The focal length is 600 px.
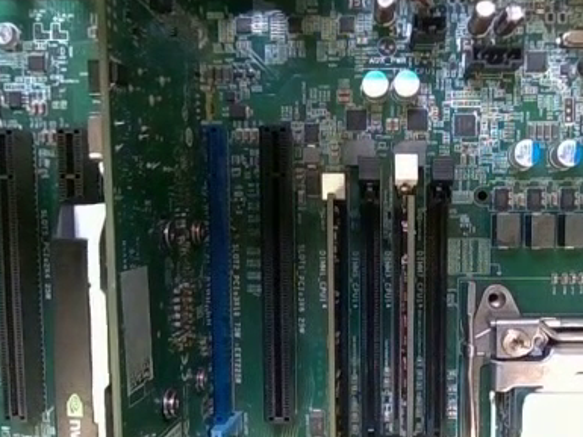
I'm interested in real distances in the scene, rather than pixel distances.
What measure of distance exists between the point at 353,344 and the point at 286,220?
4.3 centimetres

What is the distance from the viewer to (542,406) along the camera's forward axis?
6.70 inches

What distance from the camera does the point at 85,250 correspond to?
124 mm

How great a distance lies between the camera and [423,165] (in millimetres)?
179

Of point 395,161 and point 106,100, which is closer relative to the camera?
point 106,100

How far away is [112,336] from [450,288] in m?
0.10

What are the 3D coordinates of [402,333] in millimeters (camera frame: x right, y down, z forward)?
(34, 35, 179)

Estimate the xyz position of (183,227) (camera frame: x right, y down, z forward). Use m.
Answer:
(-0.028, 0.003, 0.160)

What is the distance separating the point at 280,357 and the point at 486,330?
2.55 inches

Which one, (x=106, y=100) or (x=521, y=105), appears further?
(x=521, y=105)

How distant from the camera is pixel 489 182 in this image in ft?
0.59

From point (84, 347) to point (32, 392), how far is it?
0.09 meters

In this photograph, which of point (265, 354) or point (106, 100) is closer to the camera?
point (106, 100)

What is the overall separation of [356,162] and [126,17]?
79 mm

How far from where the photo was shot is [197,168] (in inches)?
6.78

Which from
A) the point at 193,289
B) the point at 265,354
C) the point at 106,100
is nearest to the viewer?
the point at 106,100

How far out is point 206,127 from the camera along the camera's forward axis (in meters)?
0.18

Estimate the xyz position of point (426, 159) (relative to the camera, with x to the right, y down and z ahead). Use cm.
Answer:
(4.2, -1.8, 18.2)

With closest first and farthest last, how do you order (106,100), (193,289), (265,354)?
(106,100) → (193,289) → (265,354)

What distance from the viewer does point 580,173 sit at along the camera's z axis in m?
0.18

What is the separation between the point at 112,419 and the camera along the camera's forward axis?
12.3 cm

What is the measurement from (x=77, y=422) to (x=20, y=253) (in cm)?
8.8

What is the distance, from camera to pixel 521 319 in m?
0.17
